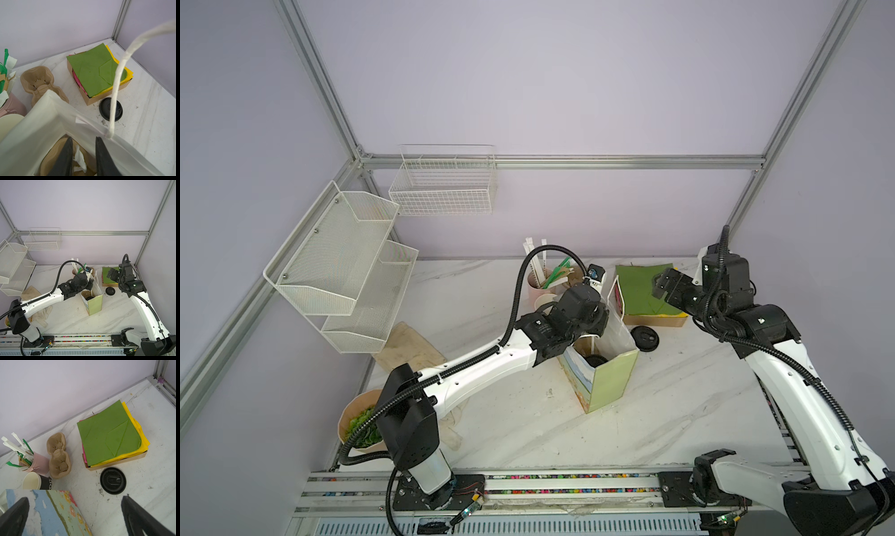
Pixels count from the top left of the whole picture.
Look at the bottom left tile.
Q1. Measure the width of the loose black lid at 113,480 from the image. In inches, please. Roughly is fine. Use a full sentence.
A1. The width across the loose black lid at 113,480 works out to 3 in.

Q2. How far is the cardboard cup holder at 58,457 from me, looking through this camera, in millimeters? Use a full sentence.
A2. Measured from the camera, the cardboard cup holder at 58,457 is 458 mm away.

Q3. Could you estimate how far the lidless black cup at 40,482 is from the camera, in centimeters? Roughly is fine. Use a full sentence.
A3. The distance between the lens and the lidless black cup at 40,482 is 38 cm.

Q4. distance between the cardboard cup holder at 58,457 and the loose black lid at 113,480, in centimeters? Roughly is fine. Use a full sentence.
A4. The direct distance between the cardboard cup holder at 58,457 and the loose black lid at 113,480 works out to 24 cm.

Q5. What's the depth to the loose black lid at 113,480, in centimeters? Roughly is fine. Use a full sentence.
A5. In this image, the depth of the loose black lid at 113,480 is roughly 35 cm.

